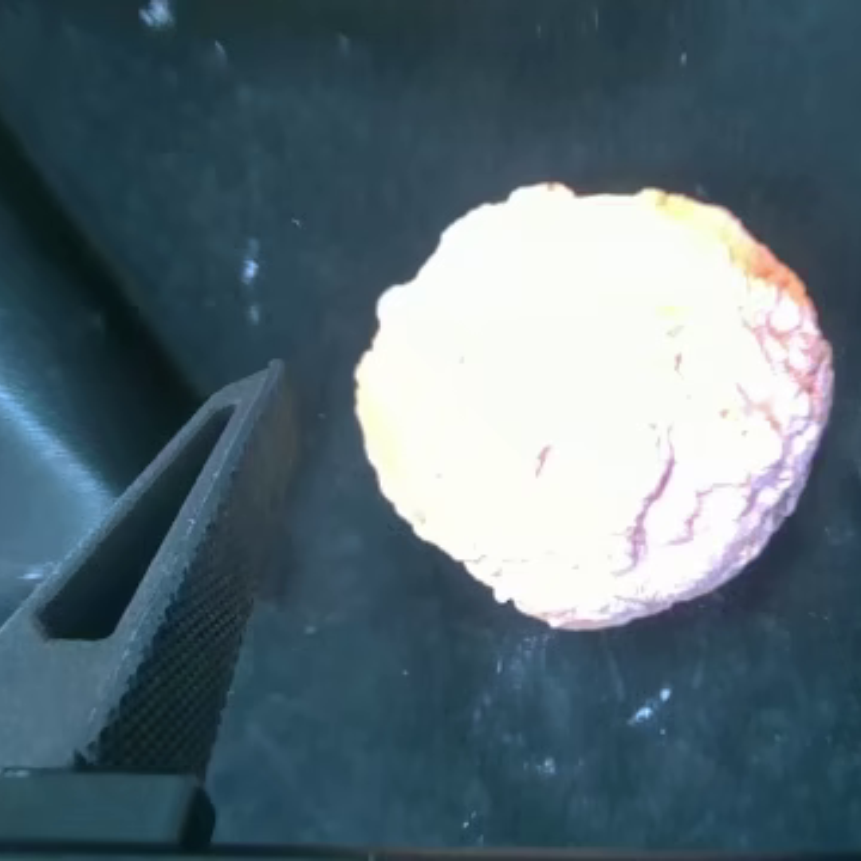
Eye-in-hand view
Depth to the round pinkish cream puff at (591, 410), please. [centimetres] 10.5 centimetres
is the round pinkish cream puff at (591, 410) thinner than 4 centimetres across no
